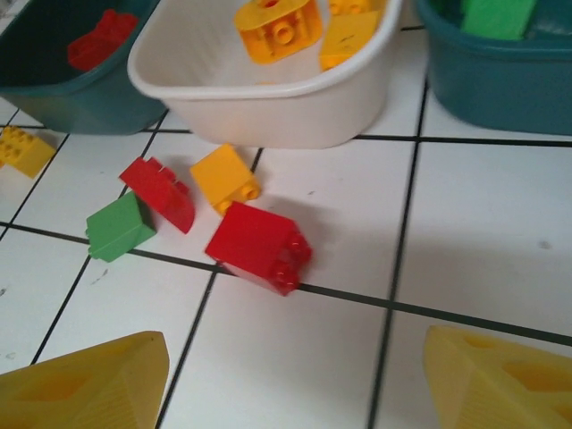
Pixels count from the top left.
> In the camera's view, which way, left or right, should the red sloped brick at (161, 192) be pushed to move it toward the gripper?
right
> If you covered the half of the photo that doesn't show the green brick at (119, 225), which half would stay visible, left or right?
left
> To centre the green brick at (119, 225) in a zoomed-in view, which direction should the image itself be dragged, right or left?
right
